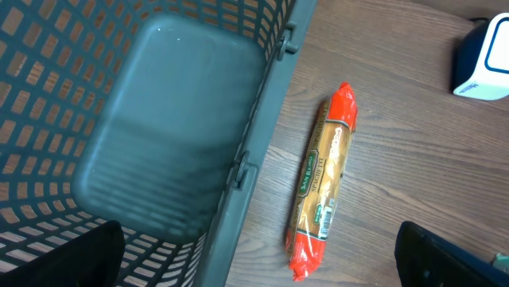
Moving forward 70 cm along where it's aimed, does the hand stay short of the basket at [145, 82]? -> No
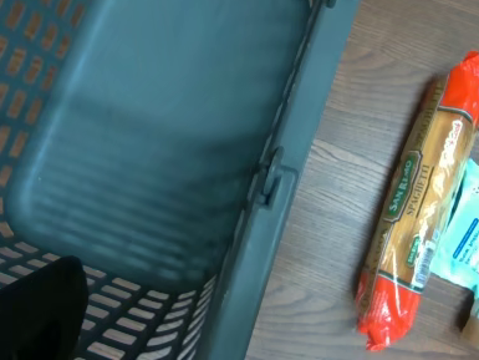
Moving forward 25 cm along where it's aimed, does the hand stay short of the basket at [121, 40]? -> Yes
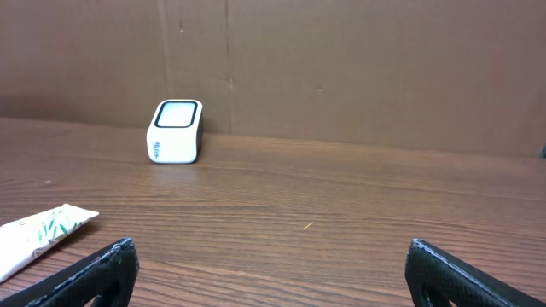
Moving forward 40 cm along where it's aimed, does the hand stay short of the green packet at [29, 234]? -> No
